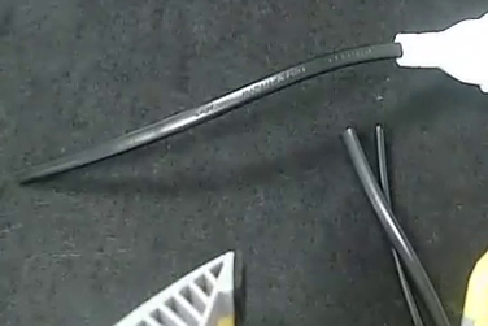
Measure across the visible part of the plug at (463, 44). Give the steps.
Actual span ≈ 2.0 cm
Opposite edges: (458, 22), (474, 85)
Span in pixels = √((474 - 458)² + (85 - 22)²) = 65 px
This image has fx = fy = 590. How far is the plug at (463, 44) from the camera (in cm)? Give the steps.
Distance = focal length × actual span / span in pixels = 590 × 2.0 / 65 = 18.2 cm
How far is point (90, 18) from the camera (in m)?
0.201
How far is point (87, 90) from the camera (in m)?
0.194
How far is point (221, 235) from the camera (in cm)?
18.0
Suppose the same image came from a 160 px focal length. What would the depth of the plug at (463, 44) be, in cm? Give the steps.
Distance = focal length × actual span / span in pixels = 160 × 2.0 / 65 = 4.9 cm
